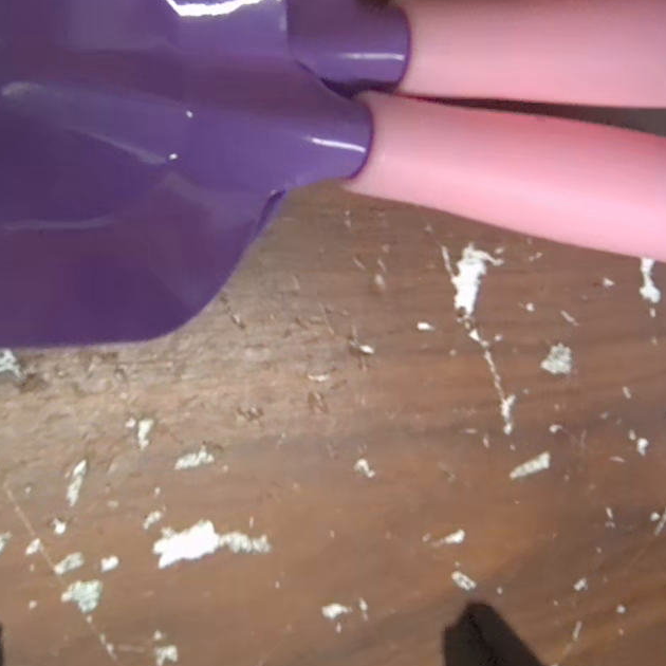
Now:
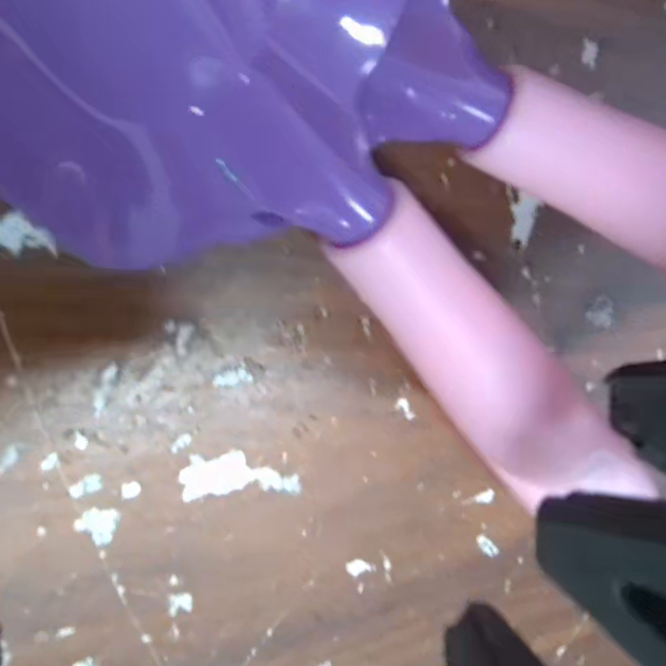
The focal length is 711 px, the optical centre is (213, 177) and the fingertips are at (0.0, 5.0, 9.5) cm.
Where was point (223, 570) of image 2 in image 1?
[204, 623]
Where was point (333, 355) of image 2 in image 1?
[288, 431]
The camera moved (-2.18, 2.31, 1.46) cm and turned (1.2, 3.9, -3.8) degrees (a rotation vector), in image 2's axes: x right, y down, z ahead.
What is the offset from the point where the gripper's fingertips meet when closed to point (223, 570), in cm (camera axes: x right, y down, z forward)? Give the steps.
Same point in image 1: (204, 623)
Lens distortion: small
Without the rotation = (204, 623) rotated by (-1.2, -3.9, 3.8) degrees = (124, 643)
Parallax in x = 124 - 223 = -99 px
Pixels from centre = 124 - 213 = -89 px
Depth = (focal length * move right - pixels from centre * move ahead) / parallax = (711 * (-2.18) - (-89) * 1.46) / (-99) = (-1549.98 - (-129.94)) / (-99) = -1420.04 / (-99) = 14.3 cm
Right of the camera: about 0.2 cm
Down from the camera: about 7.4 cm
From the fingertips = (right, down, depth) - fingertips = (0.2, 7.4, 14.3) - (0.0, 5.0, 9.5) = (0.2, 2.4, 4.8) cm
Between the fingers? no
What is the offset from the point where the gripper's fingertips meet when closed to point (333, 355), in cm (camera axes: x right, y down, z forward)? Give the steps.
Same point in image 1: (288, 431)
Lens distortion: small
Without the rotation = (288, 431) rotated by (-1.2, -3.9, 3.8) degrees = (222, 450)
Parallax in x = 222 - 333 = -111 px
Pixels from centre = 222 - 213 = 9 px
Depth = (focal length * move right - pixels from centre * move ahead) / parallax = (711 * (-2.18) - 9 * 1.46) / (-111) = (-1549.98 - 13.14) / (-111) = -1563.12 / (-111) = 14.1 cm
Right of the camera: about 2.4 cm
Down from the camera: about 3.3 cm
From the fingertips = (right, down, depth) - fingertips = (2.4, 3.3, 14.1) - (0.0, 5.0, 9.5) = (2.4, -1.7, 4.6) cm
Between the fingers? no
